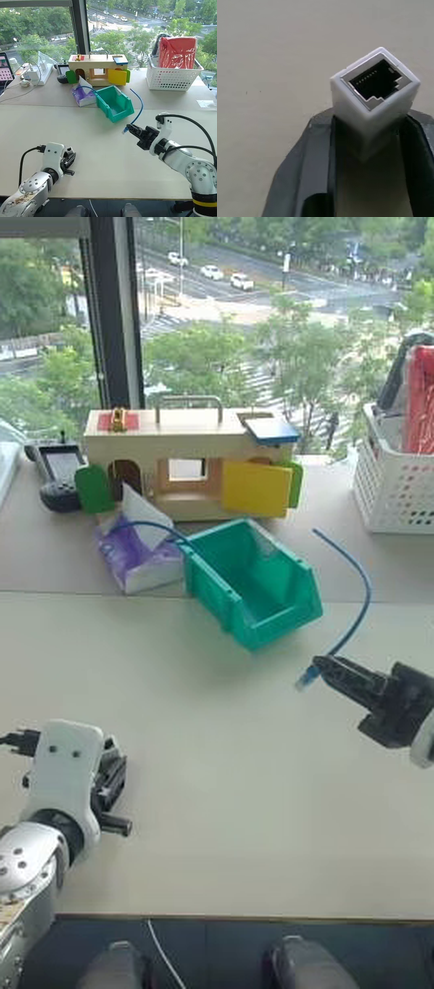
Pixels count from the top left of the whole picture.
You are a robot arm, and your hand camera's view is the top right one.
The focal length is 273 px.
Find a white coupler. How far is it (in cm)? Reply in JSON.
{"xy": [374, 91], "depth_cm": 8.2}
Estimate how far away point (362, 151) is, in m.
0.09
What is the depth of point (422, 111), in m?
0.11
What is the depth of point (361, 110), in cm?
7.1
